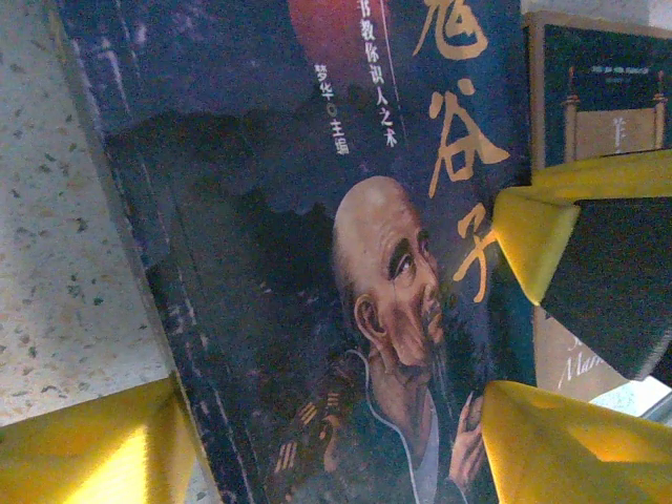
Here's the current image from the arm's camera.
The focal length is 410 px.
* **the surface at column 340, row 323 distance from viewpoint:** 107 millimetres.
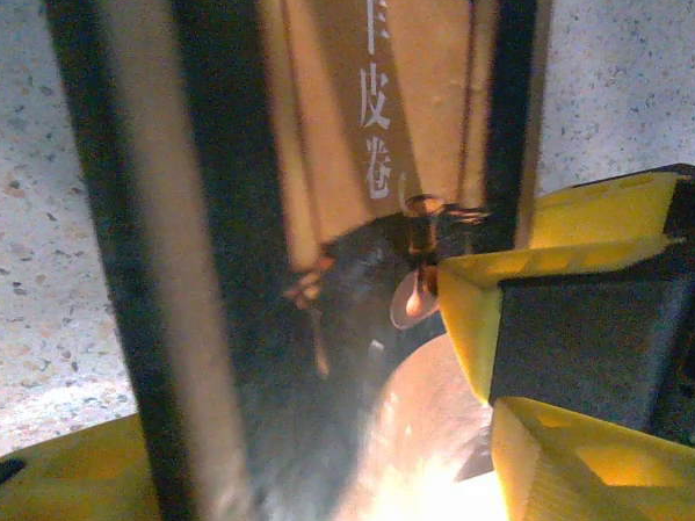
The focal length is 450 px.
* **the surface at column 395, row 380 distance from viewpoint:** 168 millimetres.
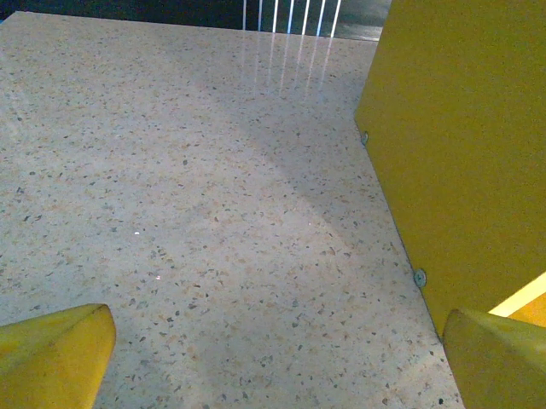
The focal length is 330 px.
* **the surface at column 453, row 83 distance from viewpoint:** 159 millimetres.
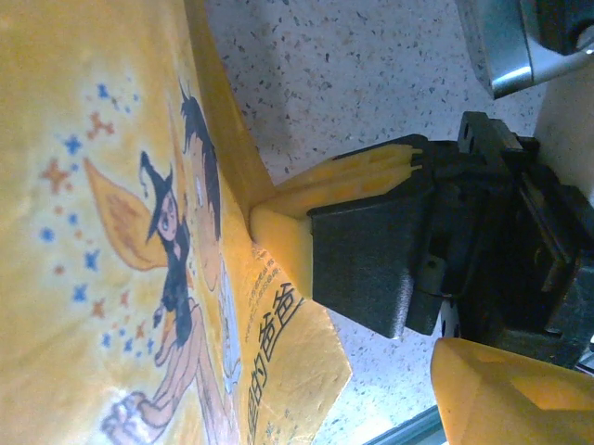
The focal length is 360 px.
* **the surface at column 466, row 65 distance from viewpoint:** 206 millimetres.
